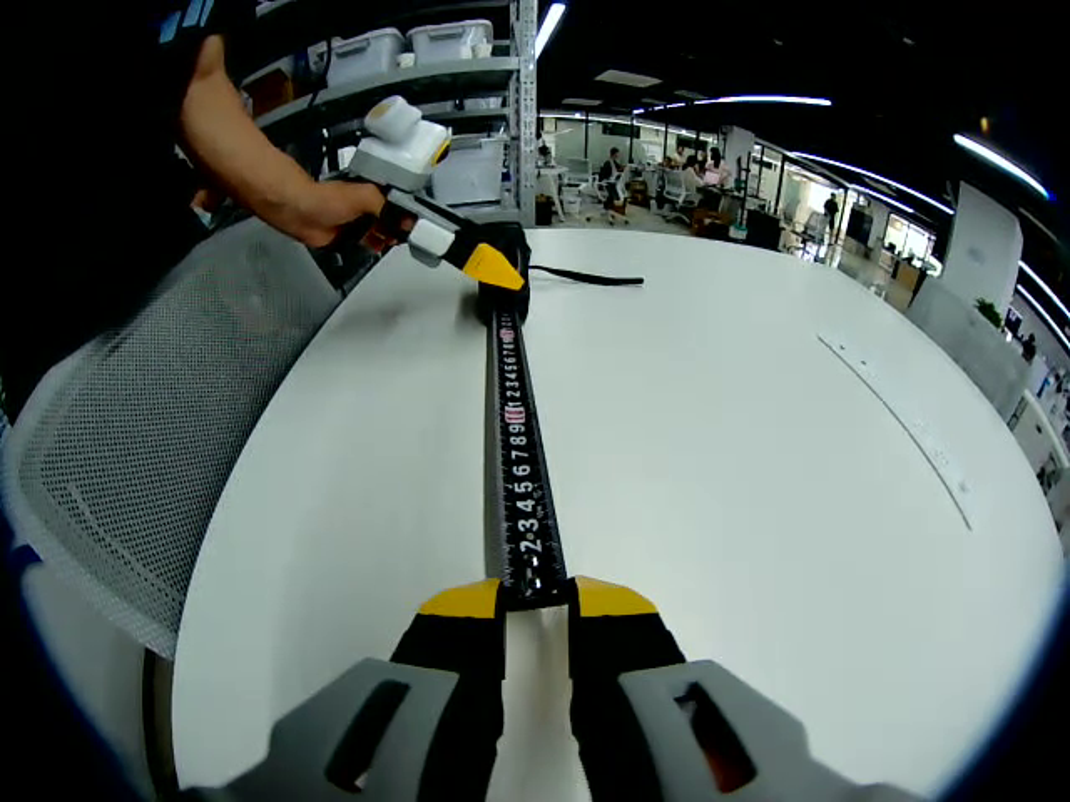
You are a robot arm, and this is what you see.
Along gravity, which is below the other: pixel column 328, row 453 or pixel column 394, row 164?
pixel column 328, row 453
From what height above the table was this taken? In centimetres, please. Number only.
14.8
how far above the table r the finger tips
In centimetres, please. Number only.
1.8
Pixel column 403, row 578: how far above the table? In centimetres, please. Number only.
0.0
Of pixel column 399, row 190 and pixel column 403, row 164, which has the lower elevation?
pixel column 399, row 190
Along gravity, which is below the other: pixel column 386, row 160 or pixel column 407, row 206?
pixel column 407, row 206
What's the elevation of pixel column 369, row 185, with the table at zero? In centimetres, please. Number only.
13.8
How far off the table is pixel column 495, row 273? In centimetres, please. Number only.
5.1
